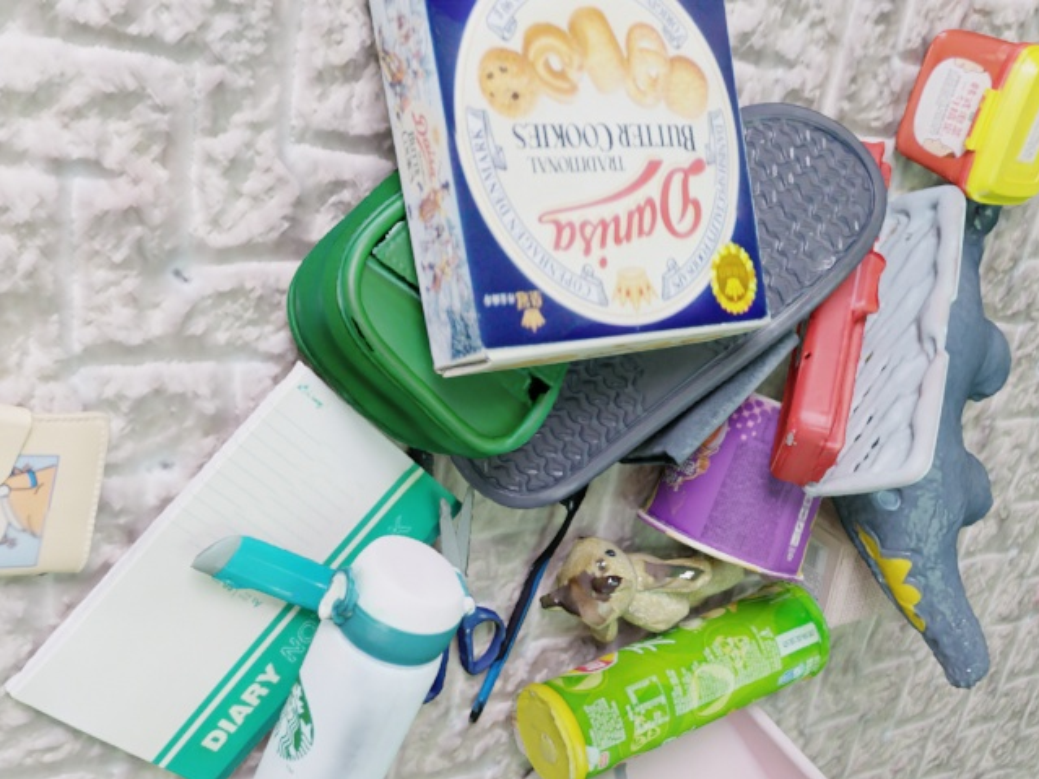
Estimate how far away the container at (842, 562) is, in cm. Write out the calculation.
Opposite edges: (826, 503), (904, 615)
True size across the view: about 9.6 cm
Size in the image = sqrt((904 - 826)^2 + (615 - 503)^2) = 136 px
Focal length: about 1490 px
Depth = focal length * true size / size in the image = 1490 * 9.6 / 136 = 105.2 cm
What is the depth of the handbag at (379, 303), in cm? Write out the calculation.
Opposite edges: (328, 231), (517, 448)
True size across the view: about 13.4 cm
Size in the image = sqrt((517 - 328)^2 + (448 - 231)^2) = 288 px
Depth = focal length * true size / size in the image = 1490 * 13.4 / 288 = 69.3 cm
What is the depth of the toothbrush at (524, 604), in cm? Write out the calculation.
Opposite edges: (585, 485), (471, 723)
True size across the view: about 16.1 cm
Size in the image = sqrt((585 - 471)^2 + (723 - 485)^2) = 264 px
Depth = focal length * true size / size in the image = 1490 * 16.1 / 264 = 90.9 cm
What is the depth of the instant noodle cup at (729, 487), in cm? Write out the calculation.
Opposite edges: (658, 482), (810, 538)
True size across the view: about 9.9 cm
Size in the image = sqrt((810 - 658)^2 + (538 - 482)^2) = 162 px
Depth = focal length * true size / size in the image = 1490 * 9.9 / 162 = 91.1 cm
